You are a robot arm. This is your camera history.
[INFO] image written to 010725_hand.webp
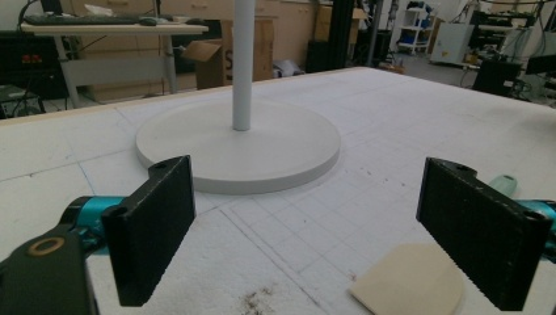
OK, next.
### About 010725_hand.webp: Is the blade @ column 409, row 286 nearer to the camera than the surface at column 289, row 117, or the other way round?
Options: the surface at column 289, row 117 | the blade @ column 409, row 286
the blade @ column 409, row 286

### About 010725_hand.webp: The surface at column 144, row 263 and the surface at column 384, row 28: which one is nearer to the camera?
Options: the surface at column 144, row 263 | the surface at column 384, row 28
the surface at column 144, row 263

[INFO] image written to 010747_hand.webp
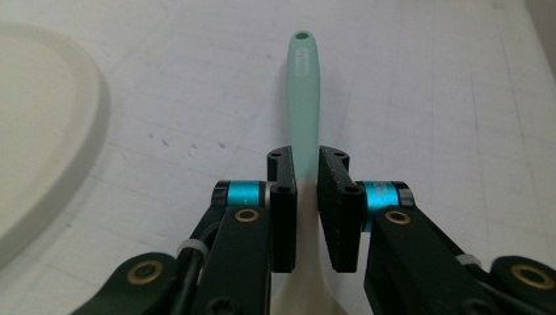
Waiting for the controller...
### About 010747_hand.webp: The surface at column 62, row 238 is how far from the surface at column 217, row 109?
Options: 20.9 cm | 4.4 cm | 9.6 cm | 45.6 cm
9.6 cm

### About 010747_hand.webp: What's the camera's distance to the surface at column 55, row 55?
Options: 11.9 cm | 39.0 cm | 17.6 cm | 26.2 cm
17.6 cm

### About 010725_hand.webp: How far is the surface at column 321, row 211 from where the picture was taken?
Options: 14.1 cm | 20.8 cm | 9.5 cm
20.8 cm

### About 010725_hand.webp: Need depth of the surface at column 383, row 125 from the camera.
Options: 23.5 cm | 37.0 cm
37.0 cm

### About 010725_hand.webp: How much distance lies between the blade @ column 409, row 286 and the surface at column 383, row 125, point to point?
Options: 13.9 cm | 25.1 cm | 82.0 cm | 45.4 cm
25.1 cm

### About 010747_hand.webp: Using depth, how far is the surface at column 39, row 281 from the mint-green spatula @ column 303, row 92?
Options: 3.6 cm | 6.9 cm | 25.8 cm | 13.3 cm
13.3 cm

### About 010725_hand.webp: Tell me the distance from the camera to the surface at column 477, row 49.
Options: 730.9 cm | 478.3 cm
478.3 cm

